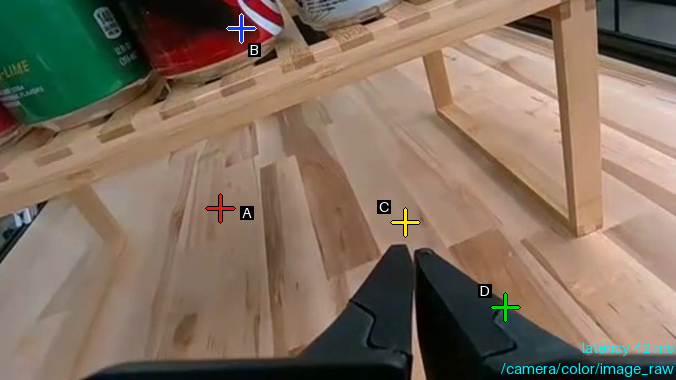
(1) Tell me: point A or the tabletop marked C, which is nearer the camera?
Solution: The tabletop marked C.
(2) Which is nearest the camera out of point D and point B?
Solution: Point D.
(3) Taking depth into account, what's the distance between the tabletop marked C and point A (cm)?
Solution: Around 21.7 centimeters.
